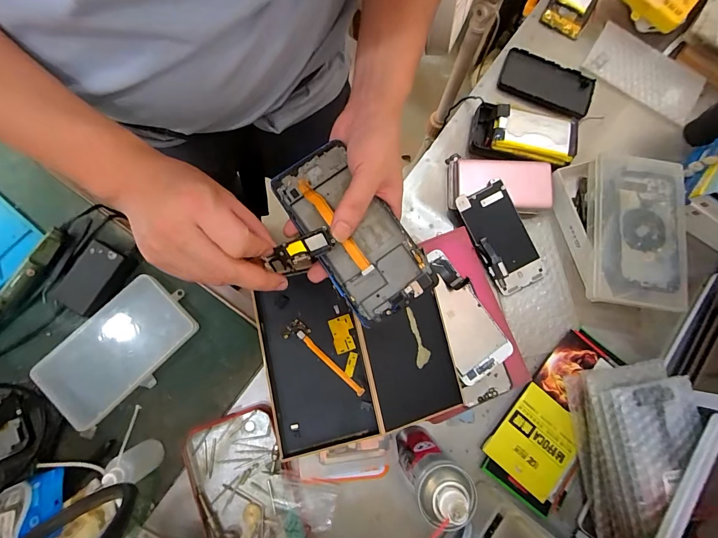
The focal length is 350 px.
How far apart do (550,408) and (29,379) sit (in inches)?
24.63

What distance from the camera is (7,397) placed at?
41.6cm

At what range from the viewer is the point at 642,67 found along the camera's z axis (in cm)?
52.1

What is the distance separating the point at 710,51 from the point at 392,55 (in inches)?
20.52

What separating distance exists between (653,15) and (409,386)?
24.32 inches

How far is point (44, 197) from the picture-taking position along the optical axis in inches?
18.53

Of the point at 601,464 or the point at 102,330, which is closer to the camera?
the point at 601,464

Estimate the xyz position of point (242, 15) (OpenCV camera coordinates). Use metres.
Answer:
(-0.083, -0.181, 0.249)

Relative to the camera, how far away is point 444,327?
409 mm

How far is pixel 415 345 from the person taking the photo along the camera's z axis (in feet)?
1.29

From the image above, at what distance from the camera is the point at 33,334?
1.426ft

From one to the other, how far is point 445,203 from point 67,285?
0.48 m

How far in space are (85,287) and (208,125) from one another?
0.26m

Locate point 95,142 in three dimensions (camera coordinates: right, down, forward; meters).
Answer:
(-0.190, -0.091, 0.252)

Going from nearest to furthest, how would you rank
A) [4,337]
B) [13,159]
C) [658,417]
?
[658,417] < [4,337] < [13,159]

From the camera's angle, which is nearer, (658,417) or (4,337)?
(658,417)

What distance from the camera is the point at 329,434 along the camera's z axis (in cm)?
37.2

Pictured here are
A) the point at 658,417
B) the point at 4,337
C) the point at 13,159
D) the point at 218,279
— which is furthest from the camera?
the point at 13,159

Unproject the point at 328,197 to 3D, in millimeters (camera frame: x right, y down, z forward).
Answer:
(-26, -61, 299)

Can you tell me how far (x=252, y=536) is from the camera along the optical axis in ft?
1.27

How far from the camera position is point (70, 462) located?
40.6 cm

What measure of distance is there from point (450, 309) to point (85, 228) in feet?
1.59

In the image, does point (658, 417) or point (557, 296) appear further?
point (557, 296)
